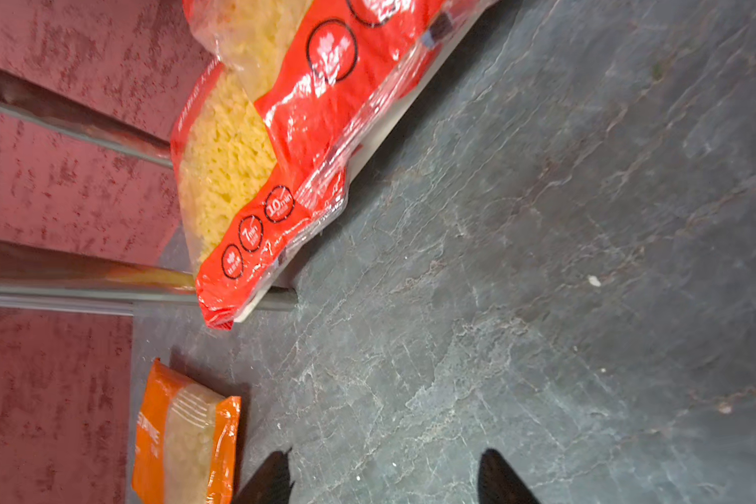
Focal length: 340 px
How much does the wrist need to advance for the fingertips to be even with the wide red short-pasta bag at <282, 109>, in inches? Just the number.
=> 4.3
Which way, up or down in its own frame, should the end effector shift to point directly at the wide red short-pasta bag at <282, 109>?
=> up
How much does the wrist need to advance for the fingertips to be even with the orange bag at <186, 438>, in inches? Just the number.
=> 8.1
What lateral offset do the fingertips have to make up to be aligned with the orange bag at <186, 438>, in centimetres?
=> 21.5 left
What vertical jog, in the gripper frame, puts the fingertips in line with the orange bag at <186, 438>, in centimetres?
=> 23.6 down
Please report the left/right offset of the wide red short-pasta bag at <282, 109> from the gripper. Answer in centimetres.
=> 4.2 left
